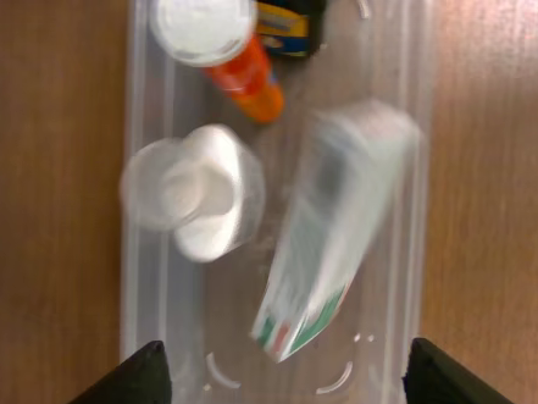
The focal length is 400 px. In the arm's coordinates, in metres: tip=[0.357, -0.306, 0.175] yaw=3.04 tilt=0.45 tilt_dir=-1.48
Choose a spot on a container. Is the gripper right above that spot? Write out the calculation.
Container: pixel (201, 28)
Spot straight below the gripper: (313, 265)
Gap right in the picture ≈ -0.034 m
Gap up in the picture ≈ 0.099 m
Picture right, in the arm's axes = (cos(yaw), sin(yaw)) = (cos(3.04), sin(3.04)) = (-0.995, 0.101)
Picture up, in the arm's axes = (-sin(yaw), cos(yaw)) = (-0.101, -0.995)
Move = gap right × picture right + gap up × picture up = -0.034 × (-0.995, 0.101) + 0.099 × (-0.101, -0.995) = (0.024, -0.102) m
Goal = tip + move = (0.357, -0.306) + (0.024, -0.102) = (0.381, -0.408) m
Distance to move = √(0.024² + (-0.102)²) = 0.105 m
Lined up (within 0.02 m)? 0.105 ≥ 0.02, so no
